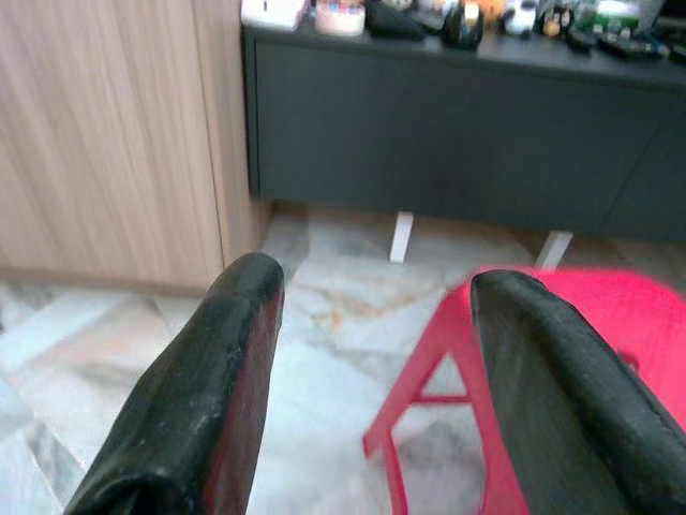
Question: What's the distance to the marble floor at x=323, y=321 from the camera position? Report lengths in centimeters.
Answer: That's 101.5 centimeters.

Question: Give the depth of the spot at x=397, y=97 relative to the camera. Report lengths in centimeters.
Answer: It's 82.7 centimeters away.

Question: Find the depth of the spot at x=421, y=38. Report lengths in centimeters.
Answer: Around 82.7 centimeters.

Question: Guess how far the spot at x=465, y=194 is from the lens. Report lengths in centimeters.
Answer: Estimated at 94.2 centimeters.

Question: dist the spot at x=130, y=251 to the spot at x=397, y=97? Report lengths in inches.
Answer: Around 23.7 inches.

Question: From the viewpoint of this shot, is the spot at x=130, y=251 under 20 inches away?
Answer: no

